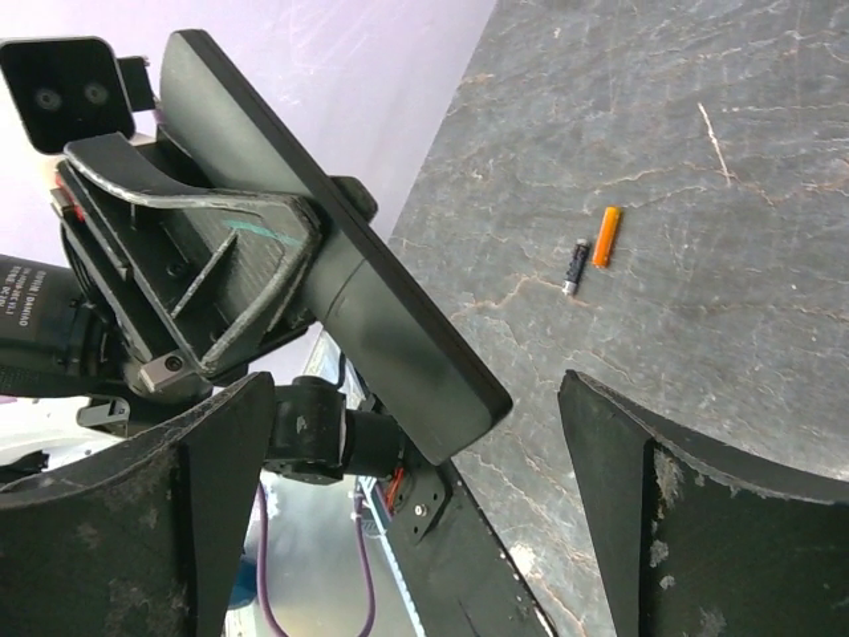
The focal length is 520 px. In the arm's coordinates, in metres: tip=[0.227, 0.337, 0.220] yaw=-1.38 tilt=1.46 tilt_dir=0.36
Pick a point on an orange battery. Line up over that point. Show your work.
Orange battery: pixel (614, 212)
Spot straight below the gripper: (414, 382)
Error right in the picture ≈ -0.040 m (measured in the arm's xy plane; from this camera angle, the point appears right of the landing spot)
Error up in the picture ≈ 0.183 m
Picture right, in the arm's axes = (cos(yaw), sin(yaw)) = (cos(-1.38), sin(-1.38)) = (0.190, -0.982)
Picture up, in the arm's axes = (-sin(yaw), cos(yaw)) = (0.982, 0.190)
Move = error right × picture right + error up × picture up = -0.040 × (0.190, -0.982) + 0.183 × (0.982, 0.190) = (0.172, 0.074) m
Target = tip + move = (0.227, 0.337) + (0.172, 0.074) = (0.399, 0.411) m
Distance to move = √(0.172² + 0.074²) = 0.187 m
Lined up to begin with (within 0.02 m)? 0.187 ≥ 0.02, so no
